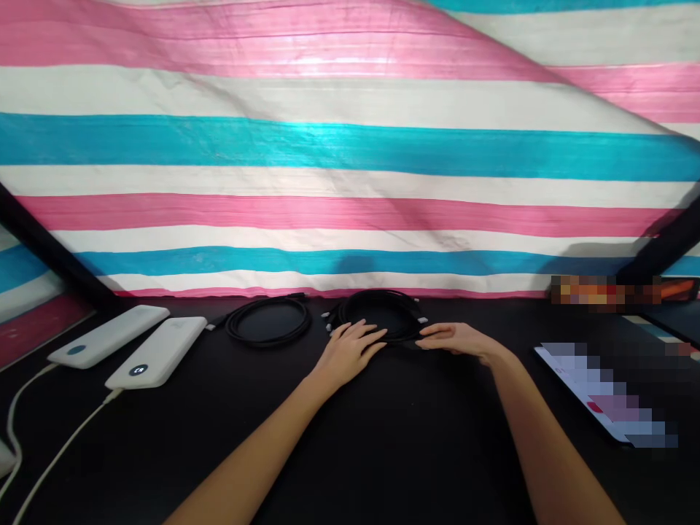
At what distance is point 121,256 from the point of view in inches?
18.31

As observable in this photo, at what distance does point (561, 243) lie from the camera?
43.4 cm

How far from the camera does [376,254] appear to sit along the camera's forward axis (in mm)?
446

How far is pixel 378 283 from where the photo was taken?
519 millimetres

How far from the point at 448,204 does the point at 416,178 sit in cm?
8.4

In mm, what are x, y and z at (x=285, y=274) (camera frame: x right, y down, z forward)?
(-135, 33, 497)

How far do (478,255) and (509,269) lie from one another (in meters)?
0.087

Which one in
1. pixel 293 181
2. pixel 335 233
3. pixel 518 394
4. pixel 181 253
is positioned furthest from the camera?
pixel 181 253

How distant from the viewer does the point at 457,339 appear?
0.344m

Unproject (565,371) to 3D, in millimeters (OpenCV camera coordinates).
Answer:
(319, 214, 332)

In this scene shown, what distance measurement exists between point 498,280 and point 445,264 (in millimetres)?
145

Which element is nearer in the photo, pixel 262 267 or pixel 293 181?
pixel 293 181

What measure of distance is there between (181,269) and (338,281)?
32.5cm

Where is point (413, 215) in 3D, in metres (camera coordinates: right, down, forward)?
(0.114, -0.112, 0.408)

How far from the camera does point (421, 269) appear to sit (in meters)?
0.479

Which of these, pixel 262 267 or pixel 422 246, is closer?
pixel 422 246

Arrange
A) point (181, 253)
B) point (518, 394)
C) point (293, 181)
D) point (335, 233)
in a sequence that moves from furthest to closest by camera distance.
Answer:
point (181, 253) > point (335, 233) > point (293, 181) > point (518, 394)

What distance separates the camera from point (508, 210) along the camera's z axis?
1.273 feet

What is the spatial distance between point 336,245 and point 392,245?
104 millimetres

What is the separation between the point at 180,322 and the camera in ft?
1.403

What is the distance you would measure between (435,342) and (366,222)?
0.284 meters

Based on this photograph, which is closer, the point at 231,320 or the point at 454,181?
the point at 454,181

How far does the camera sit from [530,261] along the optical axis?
45.7cm
